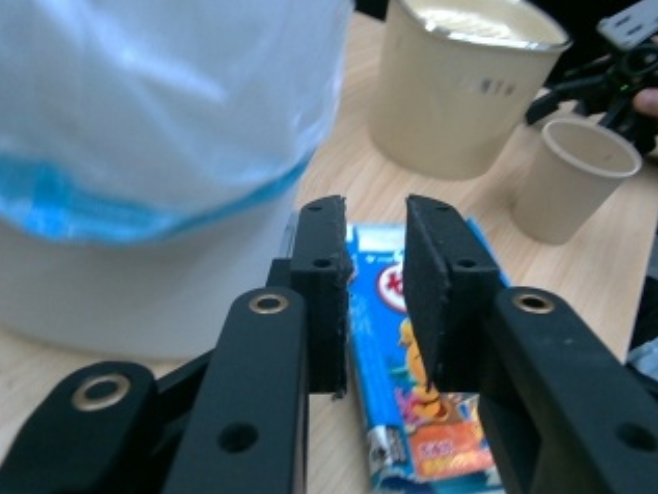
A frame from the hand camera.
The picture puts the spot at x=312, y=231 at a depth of 99 mm.
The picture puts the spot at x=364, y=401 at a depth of 237 mm.
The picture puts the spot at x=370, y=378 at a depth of 242 mm.
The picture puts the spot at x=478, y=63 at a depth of 337 mm.
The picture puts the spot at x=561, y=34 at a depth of 369 mm.
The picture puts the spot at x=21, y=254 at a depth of 196 mm.
